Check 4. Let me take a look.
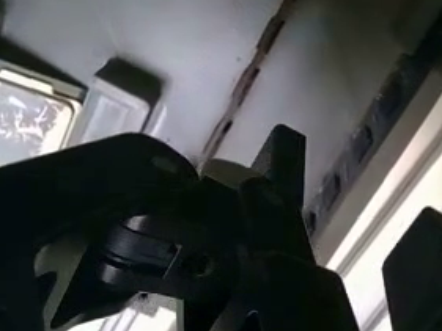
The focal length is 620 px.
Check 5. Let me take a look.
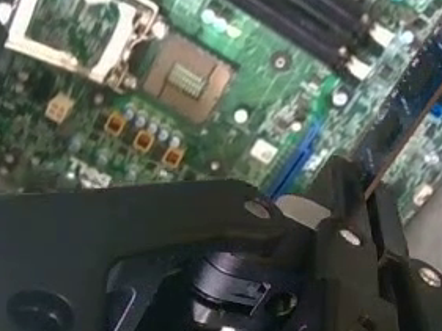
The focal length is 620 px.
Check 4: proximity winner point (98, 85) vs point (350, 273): Point (98, 85)
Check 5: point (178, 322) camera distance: 10.3 cm
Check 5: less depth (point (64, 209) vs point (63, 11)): Point (64, 209)
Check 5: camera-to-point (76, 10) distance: 35.6 cm
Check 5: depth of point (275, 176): 37.9 cm
